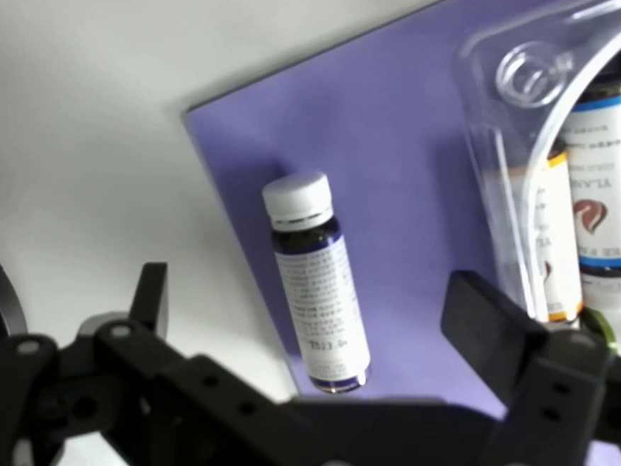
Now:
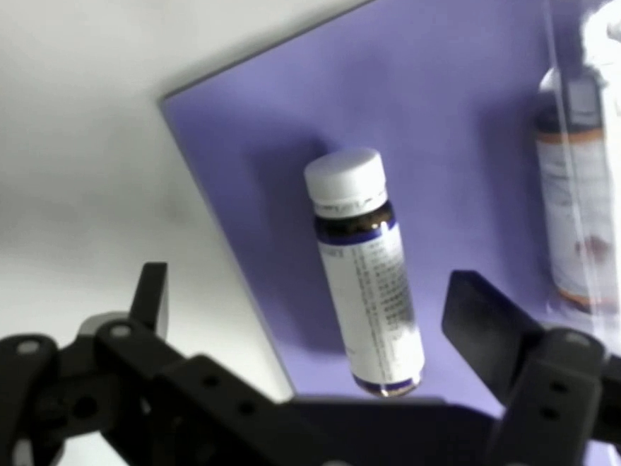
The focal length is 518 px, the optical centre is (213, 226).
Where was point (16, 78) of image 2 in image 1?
[76, 76]
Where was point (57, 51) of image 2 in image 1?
[112, 55]
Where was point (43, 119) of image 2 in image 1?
[96, 111]
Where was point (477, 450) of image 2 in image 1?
on the gripper
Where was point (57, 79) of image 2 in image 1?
[110, 78]
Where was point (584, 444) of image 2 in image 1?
on the gripper
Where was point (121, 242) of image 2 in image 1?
[155, 223]
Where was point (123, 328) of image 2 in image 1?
on the gripper
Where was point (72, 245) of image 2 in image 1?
[112, 222]
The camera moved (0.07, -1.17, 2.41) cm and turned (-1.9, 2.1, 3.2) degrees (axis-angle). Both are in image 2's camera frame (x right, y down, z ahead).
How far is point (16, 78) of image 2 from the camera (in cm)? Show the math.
Same point in image 1: (76, 76)
Lens distortion: small
Without the rotation = (76, 76) rotated by (1.9, -2.1, -3.2) degrees = (45, 64)
Shift in x = 45 - 16 = 29 px
Pixels from centre = 45 - 213 = -168 px
Depth = (focal length * move right - pixels from centre * move ahead) / shift = (518 * 0.07 - (-168) * 2.41) / 29 = (36.26 - (-404.88)) / 29 = 441.14 / 29 = 15.2 cm
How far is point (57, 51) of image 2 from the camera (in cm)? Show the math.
Same point in image 1: (112, 55)
Lens distortion: small
Without the rotation = (112, 55) rotated by (1.9, -2.1, -3.2) degrees = (81, 41)
Shift in x = 81 - 57 = 24 px
Pixels from centre = 81 - 213 = -132 px
Depth = (focal length * move right - pixels from centre * move ahead) / shift = (518 * 0.07 - (-132) * 2.41) / 24 = (36.26 - (-318.12)) / 24 = 354.38 / 24 = 14.8 cm
